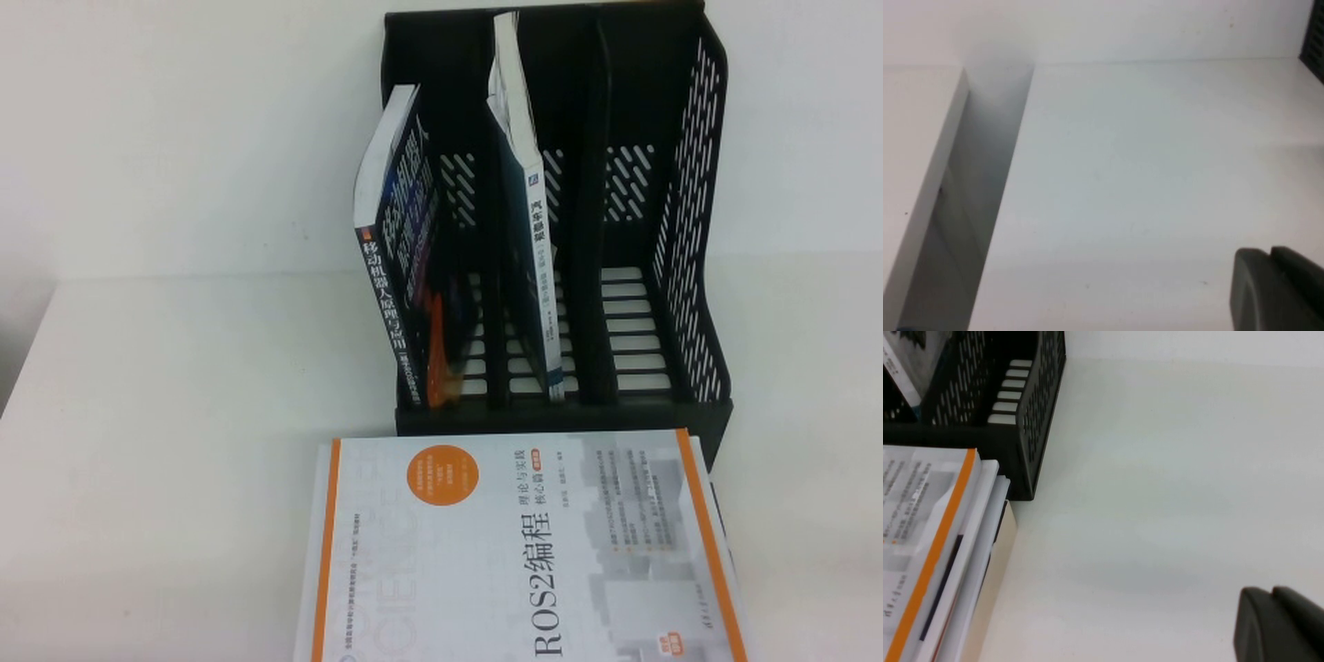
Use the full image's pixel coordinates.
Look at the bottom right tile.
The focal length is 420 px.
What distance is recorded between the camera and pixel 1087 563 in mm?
380

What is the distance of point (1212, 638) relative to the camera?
337 millimetres

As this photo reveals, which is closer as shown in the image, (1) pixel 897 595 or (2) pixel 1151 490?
(1) pixel 897 595

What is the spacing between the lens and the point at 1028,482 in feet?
1.331

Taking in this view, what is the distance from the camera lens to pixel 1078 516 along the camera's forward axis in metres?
0.413

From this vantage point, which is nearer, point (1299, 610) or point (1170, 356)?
point (1299, 610)

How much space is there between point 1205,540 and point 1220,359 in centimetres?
30.1

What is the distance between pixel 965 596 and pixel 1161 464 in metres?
0.249

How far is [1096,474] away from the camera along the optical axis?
44.9cm

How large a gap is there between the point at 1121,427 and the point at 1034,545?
0.611 ft

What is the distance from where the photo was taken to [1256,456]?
18.22 inches

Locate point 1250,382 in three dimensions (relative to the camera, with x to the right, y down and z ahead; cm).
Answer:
(19.3, -15.9, 54.7)

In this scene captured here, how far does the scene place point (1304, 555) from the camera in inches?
15.11

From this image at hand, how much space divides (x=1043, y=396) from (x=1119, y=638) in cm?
26.6

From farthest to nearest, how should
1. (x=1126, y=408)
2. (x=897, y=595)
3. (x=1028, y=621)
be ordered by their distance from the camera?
(x=1126, y=408) > (x=1028, y=621) > (x=897, y=595)

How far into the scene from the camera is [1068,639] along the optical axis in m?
0.337

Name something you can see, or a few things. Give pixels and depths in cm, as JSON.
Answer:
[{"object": "stand", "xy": [1031, 408], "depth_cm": 40.3}]

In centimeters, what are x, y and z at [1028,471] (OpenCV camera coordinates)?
(-7.0, -3.3, 39.9)
